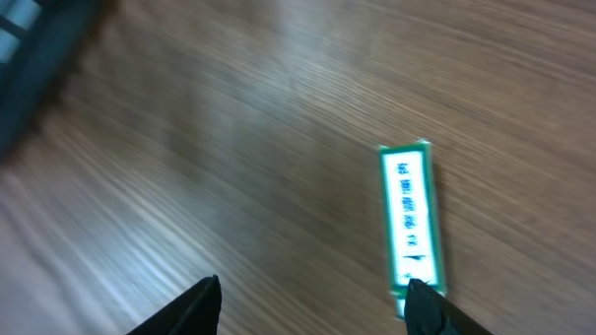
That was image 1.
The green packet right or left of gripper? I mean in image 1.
Right.
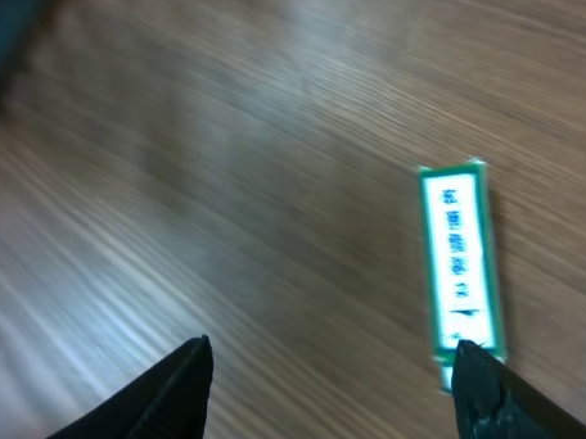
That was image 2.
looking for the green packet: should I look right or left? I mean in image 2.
Right.
